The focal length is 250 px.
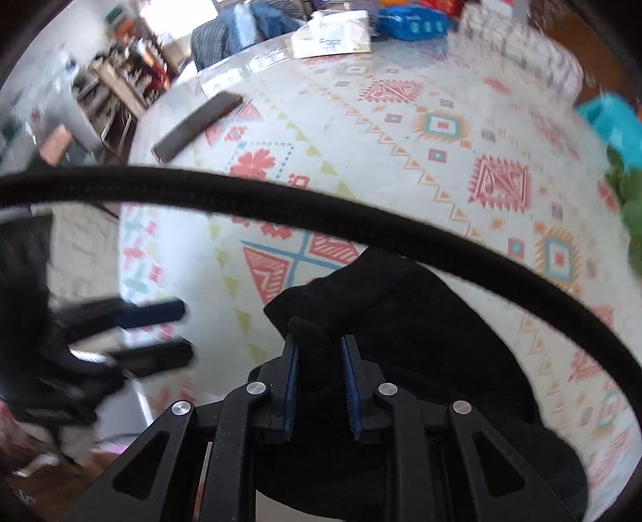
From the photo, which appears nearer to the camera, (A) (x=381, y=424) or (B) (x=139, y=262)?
(A) (x=381, y=424)

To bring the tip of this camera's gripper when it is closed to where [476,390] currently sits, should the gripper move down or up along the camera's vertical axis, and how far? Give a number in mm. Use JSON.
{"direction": "down", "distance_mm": 39}

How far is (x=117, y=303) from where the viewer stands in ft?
0.447

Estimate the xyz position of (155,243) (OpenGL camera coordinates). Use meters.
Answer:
(-0.180, 0.034, -0.227)

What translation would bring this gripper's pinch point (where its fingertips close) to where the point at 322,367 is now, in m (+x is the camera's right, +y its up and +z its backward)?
(0.001, -0.015, -0.001)

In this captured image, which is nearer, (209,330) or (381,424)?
(381,424)

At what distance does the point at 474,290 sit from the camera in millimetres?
152

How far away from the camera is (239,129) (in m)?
0.263

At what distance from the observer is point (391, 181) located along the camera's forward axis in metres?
0.193

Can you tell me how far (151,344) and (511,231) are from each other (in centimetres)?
26.9

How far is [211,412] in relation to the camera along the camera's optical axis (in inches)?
2.62

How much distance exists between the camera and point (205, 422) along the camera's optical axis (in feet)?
0.203

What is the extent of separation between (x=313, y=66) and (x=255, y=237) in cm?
33.4

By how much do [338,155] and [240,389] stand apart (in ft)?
0.696

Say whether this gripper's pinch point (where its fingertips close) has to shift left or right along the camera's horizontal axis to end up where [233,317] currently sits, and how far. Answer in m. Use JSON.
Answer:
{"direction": "left", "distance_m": 0.067}

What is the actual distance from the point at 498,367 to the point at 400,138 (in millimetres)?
219

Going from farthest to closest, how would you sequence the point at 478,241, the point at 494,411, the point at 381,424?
the point at 478,241
the point at 494,411
the point at 381,424

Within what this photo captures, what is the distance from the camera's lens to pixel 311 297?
15.6 cm

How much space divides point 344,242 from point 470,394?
14.2 centimetres

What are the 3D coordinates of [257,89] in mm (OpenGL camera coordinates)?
(-96, 293, -298)

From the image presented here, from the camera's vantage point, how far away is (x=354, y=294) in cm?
15.5

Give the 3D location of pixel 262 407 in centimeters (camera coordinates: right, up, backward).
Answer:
(-1.8, -4.3, -7.0)

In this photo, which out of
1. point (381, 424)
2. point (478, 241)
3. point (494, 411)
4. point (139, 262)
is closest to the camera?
point (381, 424)

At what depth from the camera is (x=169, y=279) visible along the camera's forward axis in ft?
0.677

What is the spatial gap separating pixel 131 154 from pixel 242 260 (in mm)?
402

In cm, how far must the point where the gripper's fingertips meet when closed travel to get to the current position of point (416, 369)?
6.3

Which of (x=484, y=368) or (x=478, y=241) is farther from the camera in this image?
(x=478, y=241)
